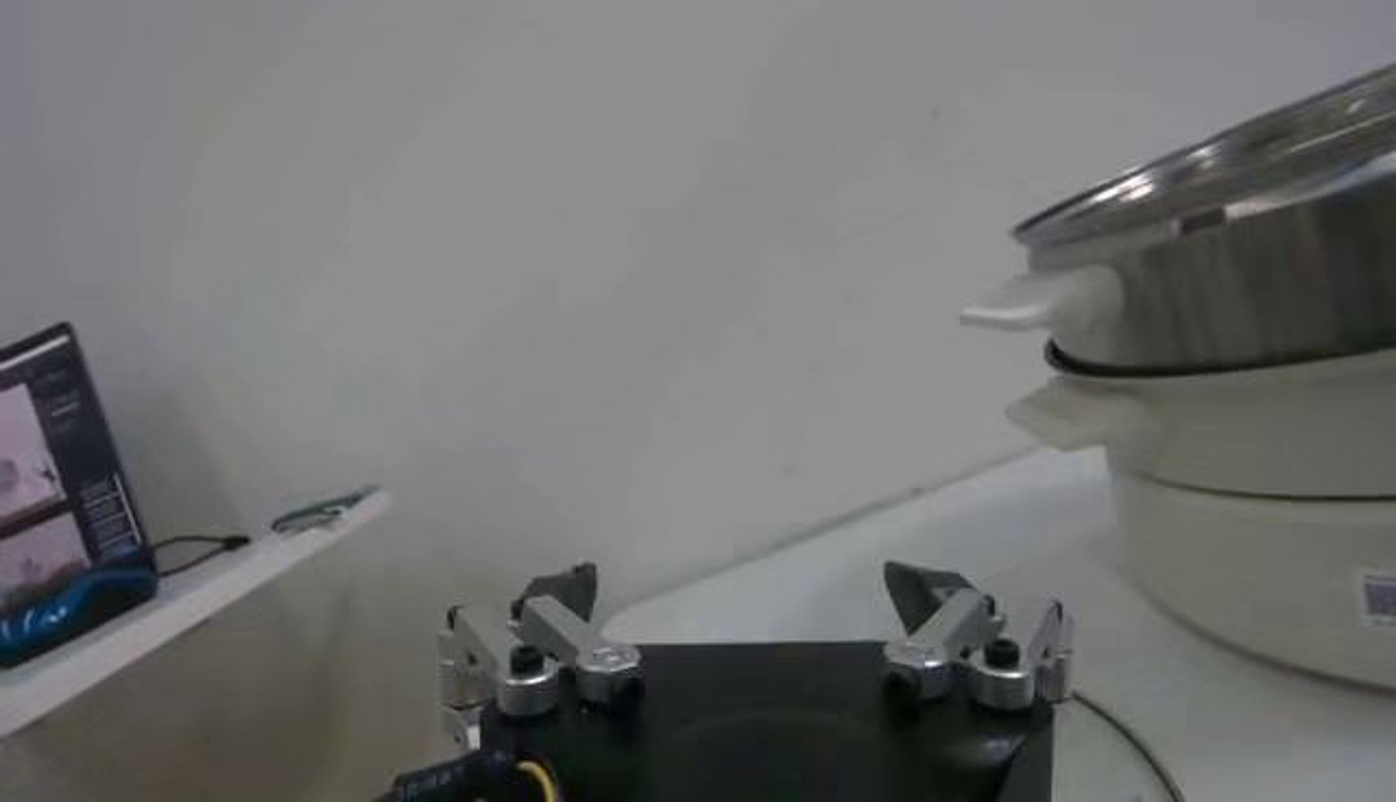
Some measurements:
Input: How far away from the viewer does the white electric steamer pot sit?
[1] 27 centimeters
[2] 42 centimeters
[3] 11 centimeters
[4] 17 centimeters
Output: 1
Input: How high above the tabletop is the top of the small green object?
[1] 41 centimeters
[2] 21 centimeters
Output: 2
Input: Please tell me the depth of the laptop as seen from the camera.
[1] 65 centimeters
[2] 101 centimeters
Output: 1
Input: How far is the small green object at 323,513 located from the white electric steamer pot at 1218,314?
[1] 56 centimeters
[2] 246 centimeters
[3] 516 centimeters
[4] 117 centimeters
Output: 1
